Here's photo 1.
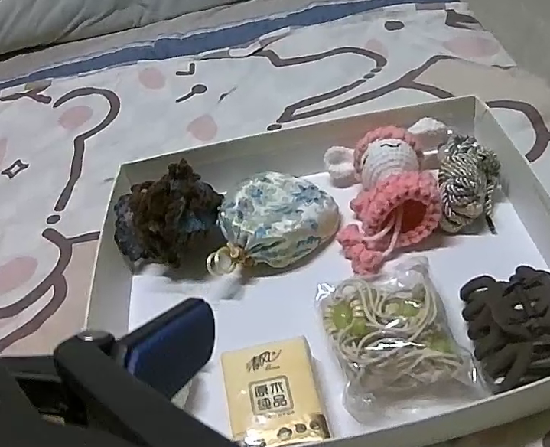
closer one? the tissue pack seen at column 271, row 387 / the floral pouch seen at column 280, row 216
The tissue pack.
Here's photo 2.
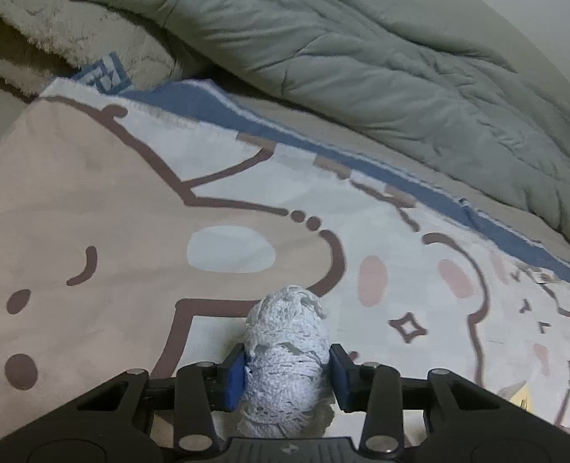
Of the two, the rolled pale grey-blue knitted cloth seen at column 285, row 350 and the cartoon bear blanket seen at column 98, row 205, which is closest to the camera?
The rolled pale grey-blue knitted cloth.
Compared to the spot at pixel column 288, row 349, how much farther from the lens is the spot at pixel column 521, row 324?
15.9 cm.
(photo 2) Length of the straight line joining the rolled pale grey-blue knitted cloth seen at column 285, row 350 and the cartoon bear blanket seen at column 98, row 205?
19.1 cm.
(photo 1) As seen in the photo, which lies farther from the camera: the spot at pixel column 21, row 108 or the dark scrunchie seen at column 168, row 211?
The spot at pixel column 21, row 108.
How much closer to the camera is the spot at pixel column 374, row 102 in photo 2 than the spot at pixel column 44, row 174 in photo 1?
12.4 cm.
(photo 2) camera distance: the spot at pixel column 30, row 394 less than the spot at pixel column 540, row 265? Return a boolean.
True
